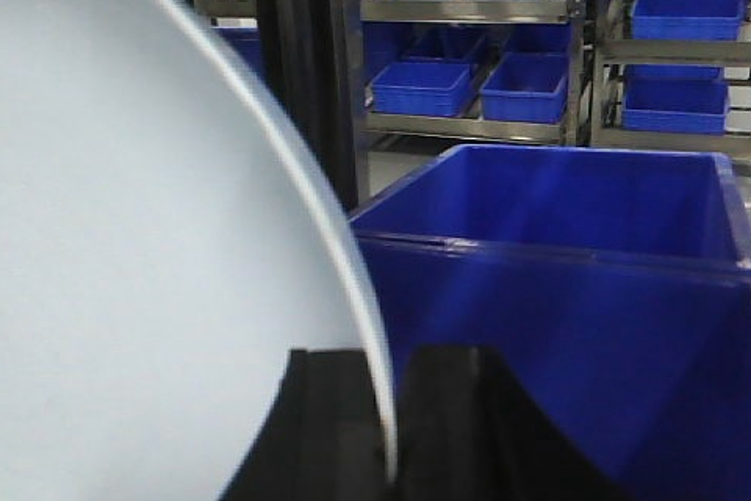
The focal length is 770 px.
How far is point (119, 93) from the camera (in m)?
0.152
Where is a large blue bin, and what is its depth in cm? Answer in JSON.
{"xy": [606, 205], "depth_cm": 102.5}
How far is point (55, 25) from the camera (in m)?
0.152
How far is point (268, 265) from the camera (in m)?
0.148
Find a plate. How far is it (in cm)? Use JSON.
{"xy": [119, 241], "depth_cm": 15.8}
